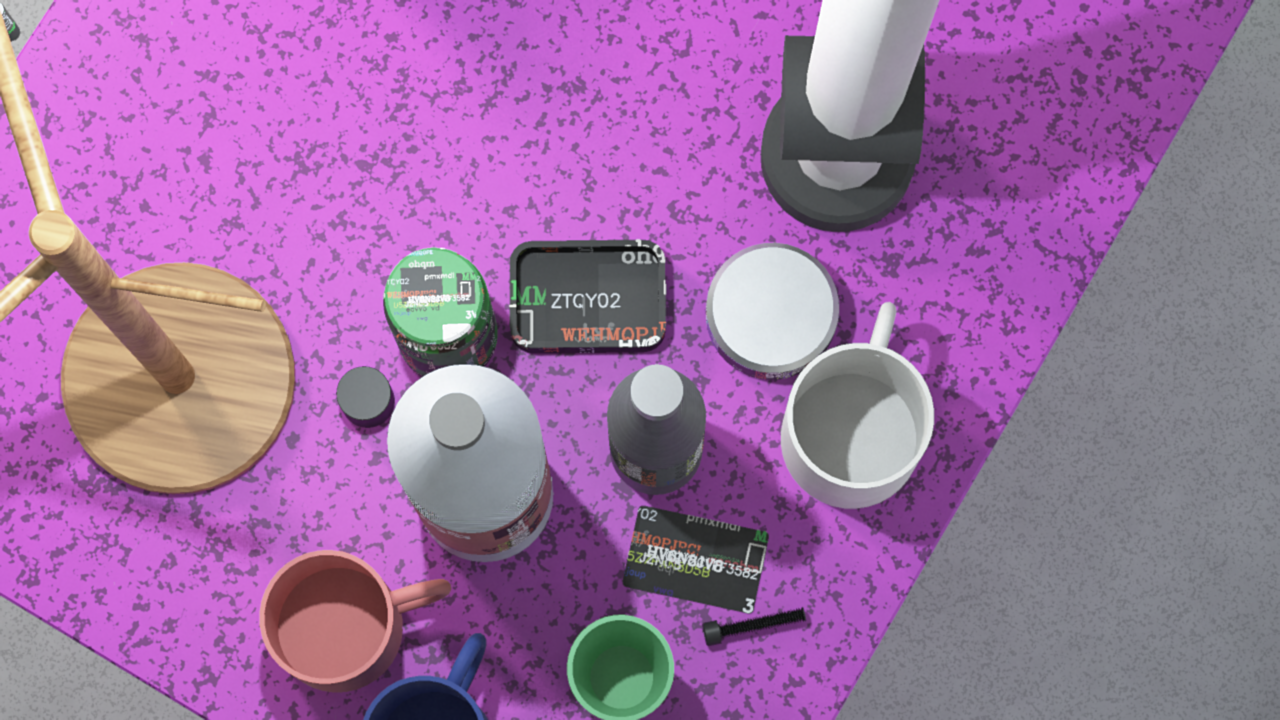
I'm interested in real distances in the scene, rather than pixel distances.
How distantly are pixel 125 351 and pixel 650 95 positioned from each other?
381 millimetres

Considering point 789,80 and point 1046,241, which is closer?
point 789,80

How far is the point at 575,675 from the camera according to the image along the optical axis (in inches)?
77.06

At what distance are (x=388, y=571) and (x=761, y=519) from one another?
9.52 inches

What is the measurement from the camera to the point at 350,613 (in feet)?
6.65

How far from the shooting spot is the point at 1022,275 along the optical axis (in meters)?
2.07

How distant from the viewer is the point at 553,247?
2051 millimetres

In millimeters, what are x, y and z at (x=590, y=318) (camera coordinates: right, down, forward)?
(-32, -27, 2060)

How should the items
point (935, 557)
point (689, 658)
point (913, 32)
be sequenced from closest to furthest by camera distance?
point (913, 32)
point (689, 658)
point (935, 557)

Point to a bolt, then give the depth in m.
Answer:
(750, 625), 2.017 m

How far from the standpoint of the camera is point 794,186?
2.04 meters

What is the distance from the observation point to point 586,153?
2082 mm

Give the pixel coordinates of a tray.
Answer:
[587, 296]

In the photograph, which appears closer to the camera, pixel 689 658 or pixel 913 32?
pixel 913 32

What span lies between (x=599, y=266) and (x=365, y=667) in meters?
0.31

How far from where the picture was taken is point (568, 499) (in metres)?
2.04

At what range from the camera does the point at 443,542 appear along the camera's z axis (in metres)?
1.99

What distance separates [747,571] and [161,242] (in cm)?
43.8

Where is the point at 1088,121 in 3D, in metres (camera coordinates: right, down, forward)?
(0.295, -0.157, 2.085)
